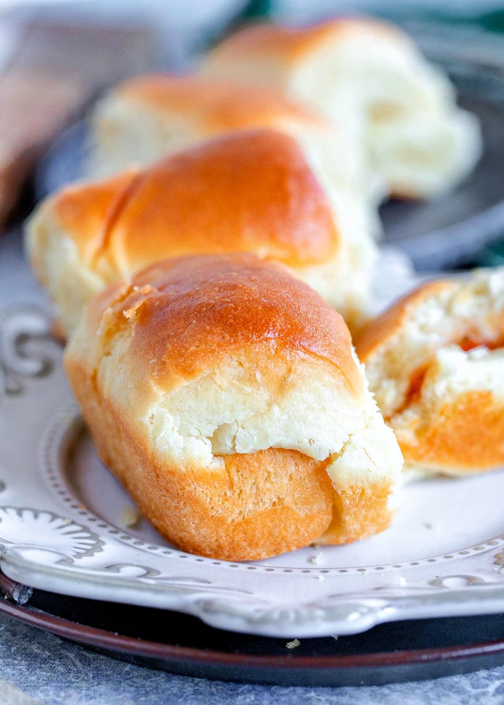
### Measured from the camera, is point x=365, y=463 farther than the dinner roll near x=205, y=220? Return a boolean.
false

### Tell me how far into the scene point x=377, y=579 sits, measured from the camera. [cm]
21.4 centimeters

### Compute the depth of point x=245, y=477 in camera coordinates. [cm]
21.9 centimeters

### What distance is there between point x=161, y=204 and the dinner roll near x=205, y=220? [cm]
1.1 centimeters

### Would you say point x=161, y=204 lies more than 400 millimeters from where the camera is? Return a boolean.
false

